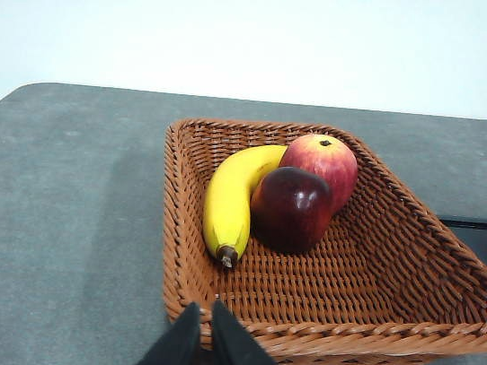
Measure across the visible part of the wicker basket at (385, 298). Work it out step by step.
Physical size ≈ 19.6 cm
Edges: (165, 242), (469, 249)
Size in the image = √((469 − 165)² + (249 − 242)²) = 304 px
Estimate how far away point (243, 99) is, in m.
0.732
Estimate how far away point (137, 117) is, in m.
0.615
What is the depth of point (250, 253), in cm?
33.2
